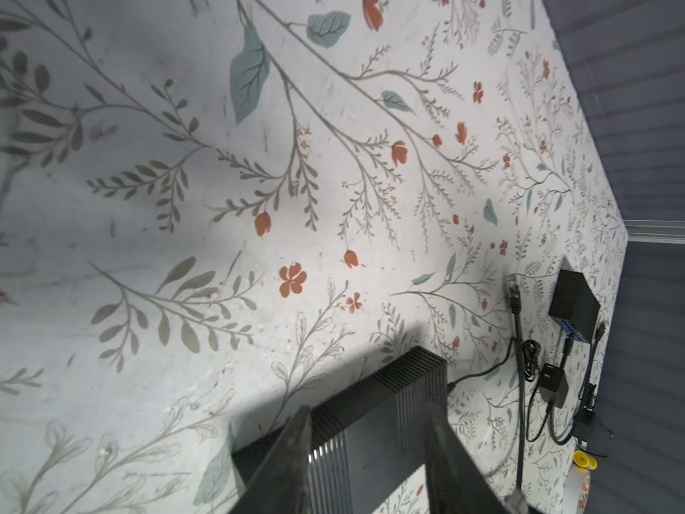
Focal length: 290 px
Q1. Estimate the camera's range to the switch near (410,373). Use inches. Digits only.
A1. 7.5

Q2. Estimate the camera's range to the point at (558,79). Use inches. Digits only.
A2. 12.8

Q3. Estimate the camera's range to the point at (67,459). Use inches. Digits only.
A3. 4.5

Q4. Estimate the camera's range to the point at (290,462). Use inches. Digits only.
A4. 2.8

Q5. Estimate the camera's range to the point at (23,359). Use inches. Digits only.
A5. 4.1

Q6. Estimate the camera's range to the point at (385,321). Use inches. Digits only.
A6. 7.8

